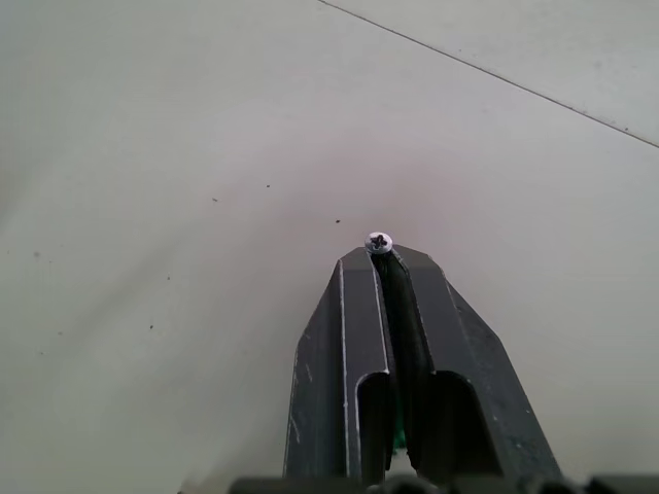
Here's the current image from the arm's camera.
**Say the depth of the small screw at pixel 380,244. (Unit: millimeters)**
Around 88mm

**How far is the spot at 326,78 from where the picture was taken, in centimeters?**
Around 16.6cm

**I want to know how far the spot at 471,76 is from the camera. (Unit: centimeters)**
Around 16.6cm

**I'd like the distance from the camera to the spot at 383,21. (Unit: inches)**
Around 7.5in

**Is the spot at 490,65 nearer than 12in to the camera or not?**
Yes

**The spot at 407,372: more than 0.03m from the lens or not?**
Yes

